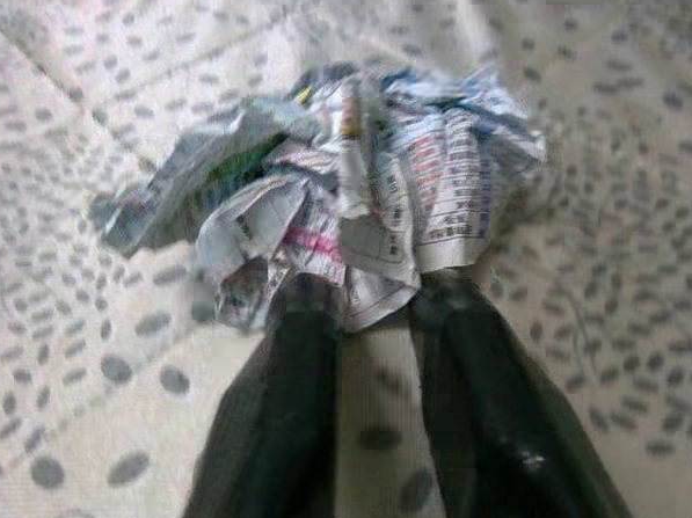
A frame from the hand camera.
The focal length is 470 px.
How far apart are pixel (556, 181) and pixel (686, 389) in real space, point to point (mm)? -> Around 62 mm.
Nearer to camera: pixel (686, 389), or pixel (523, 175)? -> Pretty sure it's pixel (686, 389).
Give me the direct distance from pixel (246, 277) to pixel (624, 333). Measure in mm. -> About 88 mm apart.
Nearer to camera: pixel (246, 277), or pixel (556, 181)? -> Looks like pixel (246, 277).
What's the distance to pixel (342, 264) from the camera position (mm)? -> 106 mm or so.
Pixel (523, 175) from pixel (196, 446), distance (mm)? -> About 102 mm.
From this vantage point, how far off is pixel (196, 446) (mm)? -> Its depth is about 95 mm.
